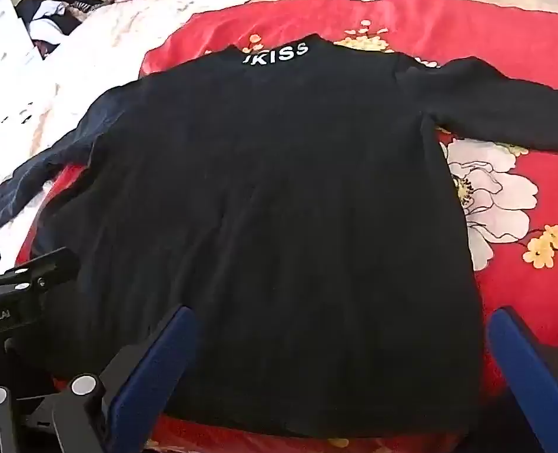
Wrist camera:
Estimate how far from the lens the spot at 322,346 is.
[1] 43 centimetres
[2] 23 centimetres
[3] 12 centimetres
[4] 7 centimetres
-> 2
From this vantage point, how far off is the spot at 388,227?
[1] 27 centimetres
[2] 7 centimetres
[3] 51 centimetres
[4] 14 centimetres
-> 1
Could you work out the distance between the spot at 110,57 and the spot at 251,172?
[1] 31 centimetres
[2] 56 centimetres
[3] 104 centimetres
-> 2
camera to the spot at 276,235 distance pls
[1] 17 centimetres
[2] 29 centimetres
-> 2
